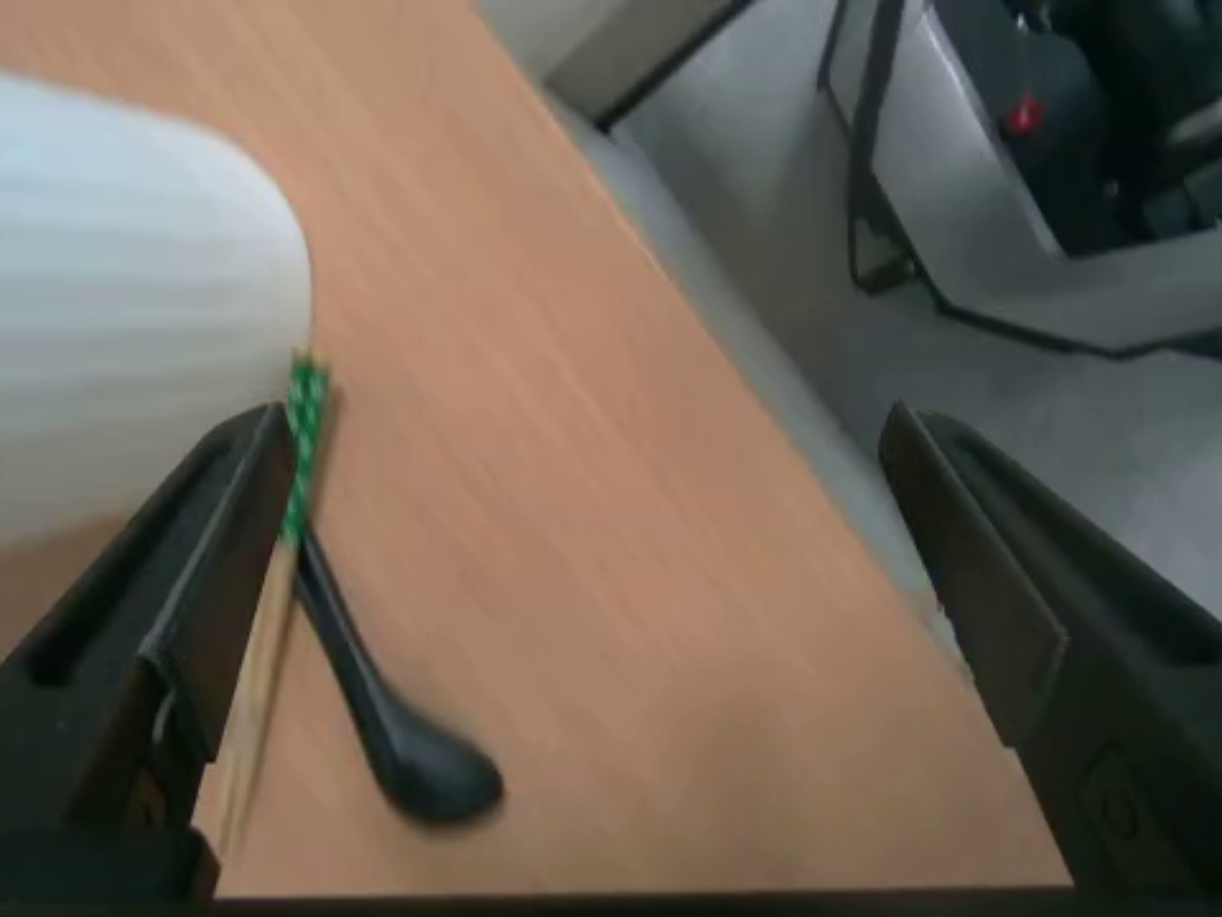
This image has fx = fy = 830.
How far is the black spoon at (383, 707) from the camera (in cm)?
27.1
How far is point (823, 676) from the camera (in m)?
0.214
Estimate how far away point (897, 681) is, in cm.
20.6
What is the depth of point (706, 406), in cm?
21.3
